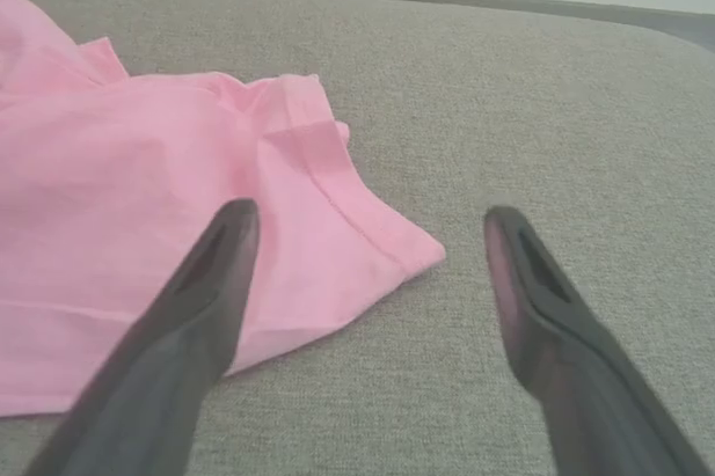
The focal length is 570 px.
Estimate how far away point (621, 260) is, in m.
0.25
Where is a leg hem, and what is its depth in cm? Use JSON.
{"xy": [362, 210], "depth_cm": 23.0}
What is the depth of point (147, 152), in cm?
20.6
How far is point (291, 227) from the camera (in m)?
0.21
